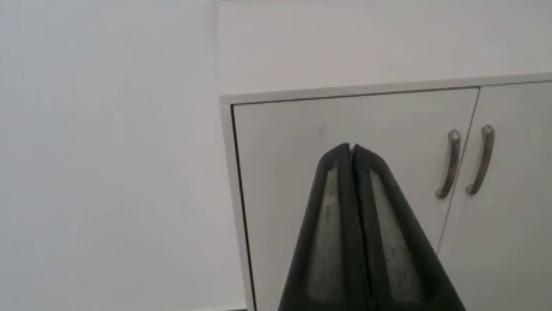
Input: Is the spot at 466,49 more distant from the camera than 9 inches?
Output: yes
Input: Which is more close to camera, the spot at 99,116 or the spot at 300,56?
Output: the spot at 300,56
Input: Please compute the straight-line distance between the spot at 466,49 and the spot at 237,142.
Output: 11 inches
